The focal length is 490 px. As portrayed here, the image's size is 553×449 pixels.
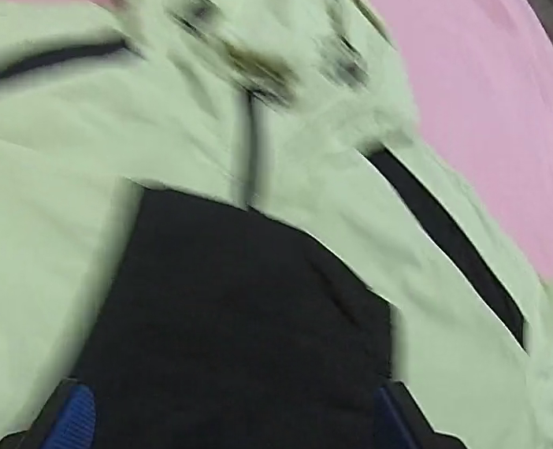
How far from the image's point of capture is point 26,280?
20.4 centimetres

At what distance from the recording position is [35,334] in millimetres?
196

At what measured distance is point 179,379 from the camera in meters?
0.220

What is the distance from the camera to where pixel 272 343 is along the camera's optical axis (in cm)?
25.0

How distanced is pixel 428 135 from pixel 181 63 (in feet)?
0.816

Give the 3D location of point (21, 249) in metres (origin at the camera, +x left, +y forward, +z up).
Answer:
(0.120, 0.207, -0.010)

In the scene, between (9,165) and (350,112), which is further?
(350,112)

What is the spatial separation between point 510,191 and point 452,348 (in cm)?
24.3

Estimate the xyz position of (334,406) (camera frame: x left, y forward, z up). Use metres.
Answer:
(-0.033, 0.250, -0.098)

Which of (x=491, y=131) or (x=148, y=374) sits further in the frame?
(x=491, y=131)

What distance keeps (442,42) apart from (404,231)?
0.349 m

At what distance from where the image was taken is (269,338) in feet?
0.820

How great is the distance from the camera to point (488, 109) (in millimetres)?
561

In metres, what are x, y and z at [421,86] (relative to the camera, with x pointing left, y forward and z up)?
(-0.154, 0.485, 0.147)

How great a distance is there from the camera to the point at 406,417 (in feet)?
0.301

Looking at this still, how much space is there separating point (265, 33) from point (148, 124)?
13.8 centimetres

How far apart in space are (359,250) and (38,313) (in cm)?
20.9

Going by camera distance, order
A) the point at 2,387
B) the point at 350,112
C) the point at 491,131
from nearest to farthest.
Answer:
the point at 2,387, the point at 350,112, the point at 491,131

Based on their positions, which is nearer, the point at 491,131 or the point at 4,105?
the point at 4,105

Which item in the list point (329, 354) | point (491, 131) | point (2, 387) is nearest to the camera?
point (2, 387)

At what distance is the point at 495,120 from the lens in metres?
0.559

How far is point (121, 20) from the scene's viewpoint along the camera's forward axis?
307 mm

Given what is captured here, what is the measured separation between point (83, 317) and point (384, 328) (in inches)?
7.39
